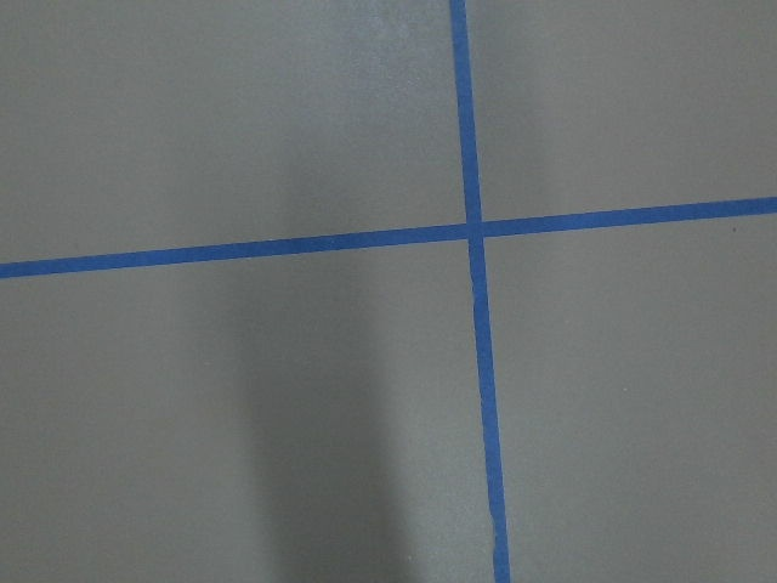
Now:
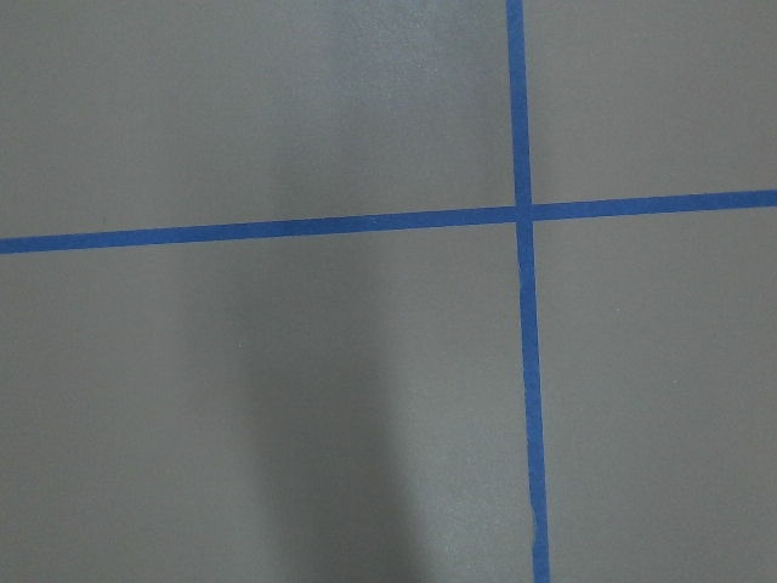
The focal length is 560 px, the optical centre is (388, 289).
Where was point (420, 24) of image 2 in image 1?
[372, 54]
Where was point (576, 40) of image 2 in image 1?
[519, 66]
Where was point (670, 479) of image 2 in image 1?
[624, 483]
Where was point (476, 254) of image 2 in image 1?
[431, 270]
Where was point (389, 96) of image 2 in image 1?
[344, 122]
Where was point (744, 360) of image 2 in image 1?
[690, 366]
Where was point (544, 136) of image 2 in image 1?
[492, 157]
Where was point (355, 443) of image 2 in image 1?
[318, 457]
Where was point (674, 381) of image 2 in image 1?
[624, 388]
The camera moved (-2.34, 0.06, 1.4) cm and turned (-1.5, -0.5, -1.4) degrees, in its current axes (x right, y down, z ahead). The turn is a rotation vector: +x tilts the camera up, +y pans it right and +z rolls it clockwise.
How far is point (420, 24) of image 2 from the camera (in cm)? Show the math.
Same point in image 1: (372, 54)
Lens distortion: small
With the camera's turn undone = (372, 54) rotated by (1.5, 0.5, 1.4) degrees = (383, 36)
Shift in x = 383 - 420 = -37 px
Pixels from centre = 383 - 388 = -5 px
Depth = (focal length × move right - pixels from centre × move ahead) / shift = (560 × (-2.34) - (-5) × 1.4) / (-37) = (-1310.4 - (-7)) / (-37) = -1303.4 / (-37) = 35.2 cm
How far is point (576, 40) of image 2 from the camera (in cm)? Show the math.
Same point in image 1: (519, 66)
Lens distortion: small
With the camera's turn undone = (519, 66) rotated by (1.5, 0.5, 1.4) degrees = (531, 52)
Shift in x = 531 - 576 = -45 px
Pixels from centre = 531 - 388 = 143 px
Depth = (focal length × move right - pixels from centre × move ahead) / shift = (560 × (-2.34) - 143 × 1.4) / (-45) = (-1310.4 - 200.2) / (-45) = -1510.6 / (-45) = 33.6 cm
